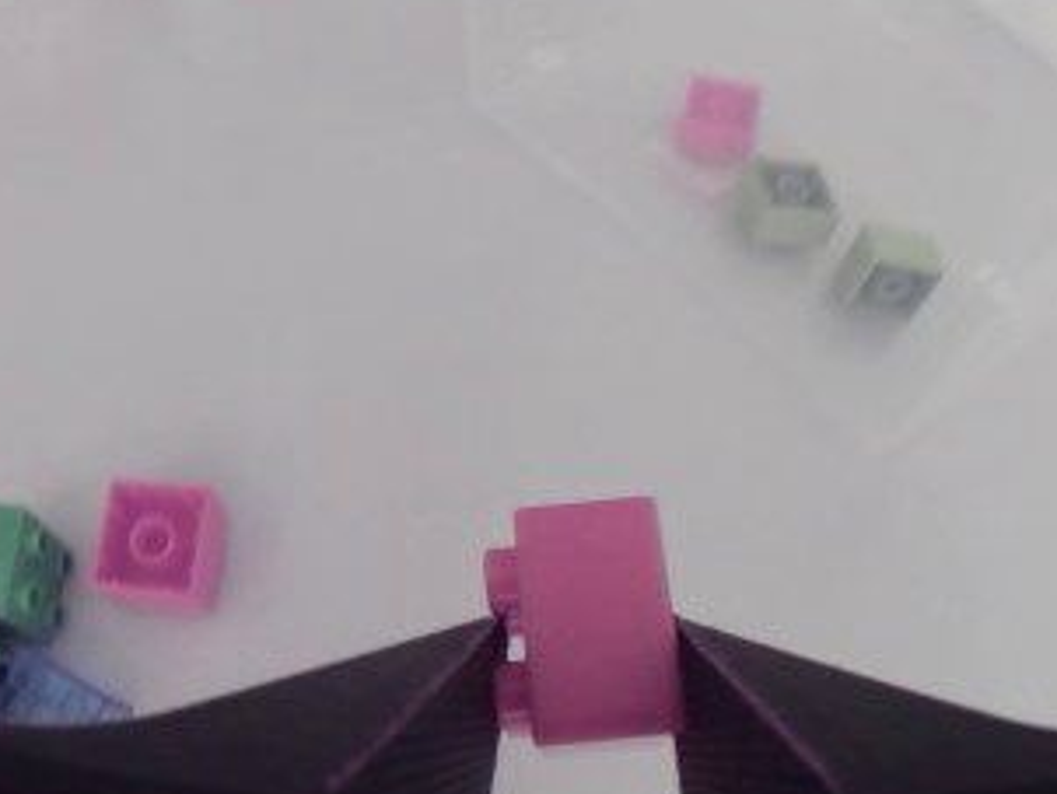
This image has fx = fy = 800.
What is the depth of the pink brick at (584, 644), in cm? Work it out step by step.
Actual span ≈ 3.2 cm
Edge pixels: (572, 505), (593, 738)
Span in the image = √((593 - 572)² + (738 - 505)²) = 234 px
Distance = focal length · actual span / span in the image = 800 · 3.2 / 234 = 10.9 cm
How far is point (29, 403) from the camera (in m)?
0.22
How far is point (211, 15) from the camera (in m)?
0.34
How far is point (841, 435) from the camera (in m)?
0.27
